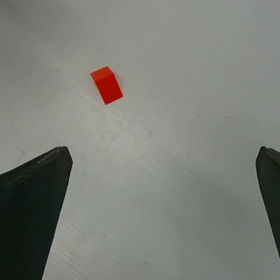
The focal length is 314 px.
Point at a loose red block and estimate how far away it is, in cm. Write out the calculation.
Pixel: (105, 85)
Edges: (99, 69), (115, 101)
Size in pixels = √((115 - 99)² + (101 - 69)²) = 36 px
True size ≈ 4.6 cm
Distance from the camera = focal length × true size / size in pixels = 314 × 4.6 / 36 = 40.1 cm
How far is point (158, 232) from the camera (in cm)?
35.2
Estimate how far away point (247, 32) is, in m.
0.436
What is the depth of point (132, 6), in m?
0.438
